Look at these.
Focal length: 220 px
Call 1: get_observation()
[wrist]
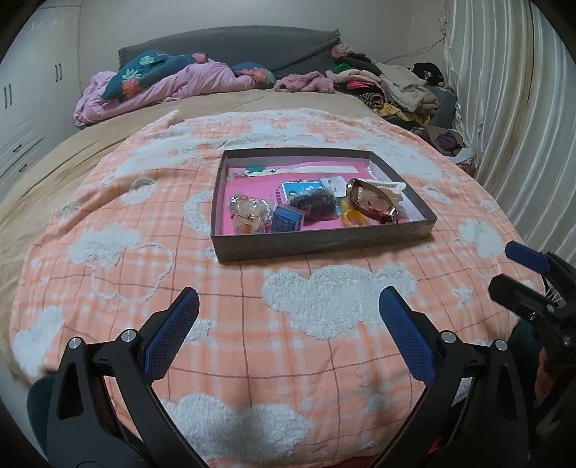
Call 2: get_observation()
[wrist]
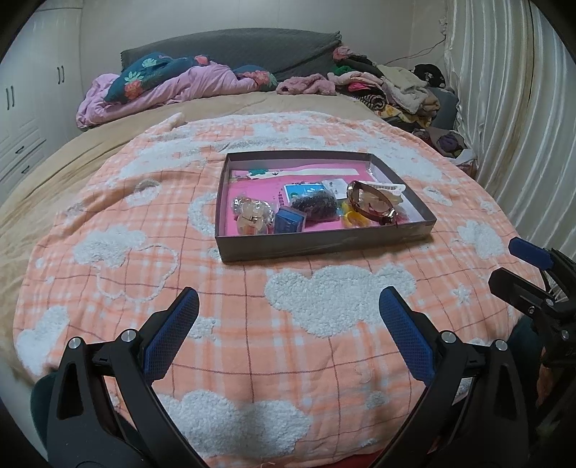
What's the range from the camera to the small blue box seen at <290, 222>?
~24.3 cm

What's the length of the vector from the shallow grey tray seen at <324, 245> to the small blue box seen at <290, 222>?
~5.0 cm

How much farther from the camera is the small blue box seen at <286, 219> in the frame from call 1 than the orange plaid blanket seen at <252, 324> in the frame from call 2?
3.8 cm

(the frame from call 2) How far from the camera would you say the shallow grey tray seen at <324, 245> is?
~25.7 cm

